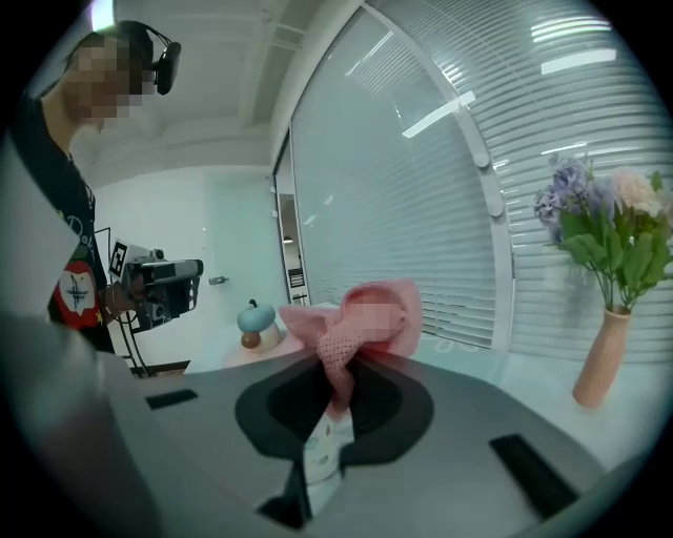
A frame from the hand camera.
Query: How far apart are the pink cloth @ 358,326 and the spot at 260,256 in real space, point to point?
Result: 2.06 m
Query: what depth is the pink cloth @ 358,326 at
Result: 0.09 m
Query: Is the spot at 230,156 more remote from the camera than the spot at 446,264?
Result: yes
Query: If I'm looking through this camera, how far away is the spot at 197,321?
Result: 1.48 m
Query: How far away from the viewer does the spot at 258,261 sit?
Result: 1.88 m
